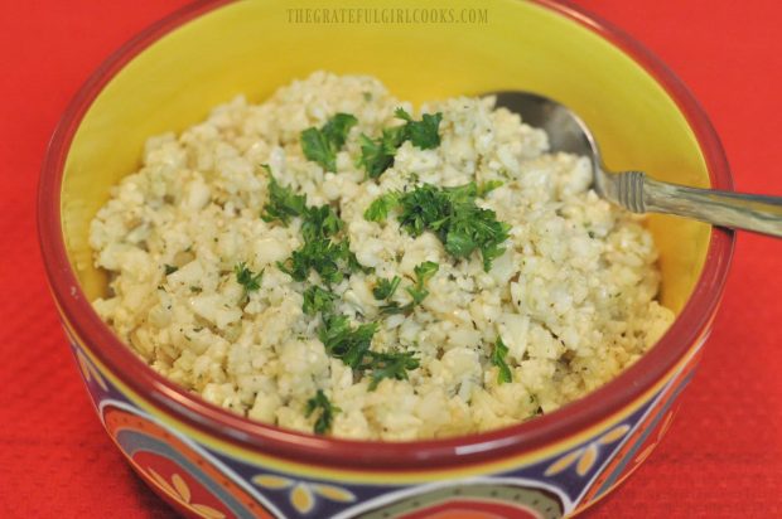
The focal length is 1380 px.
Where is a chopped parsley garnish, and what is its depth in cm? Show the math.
Position in the image: (452, 219)
Opposite edges: (384, 195), (505, 239)
Size in the image = sqrt((505 - 384)**2 + (239 - 195)**2) = 129 px
Real size ~ 2.9 cm
Distance from the camera = focal length * real size / size in the image = 1380 * 2.9 / 129 = 31.0 cm
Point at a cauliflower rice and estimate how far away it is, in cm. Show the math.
Position in the image: (463, 309)
Opposite edges: (90, 238), (670, 314)
Size in the image = sqrt((670 - 90)**2 + (314 - 238)**2) = 585 px
Real size ~ 13.1 cm
Distance from the camera = focal length * real size / size in the image = 1380 * 13.1 / 585 = 30.9 cm
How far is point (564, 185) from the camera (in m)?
0.339
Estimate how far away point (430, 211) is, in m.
0.314
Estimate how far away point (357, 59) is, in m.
0.373
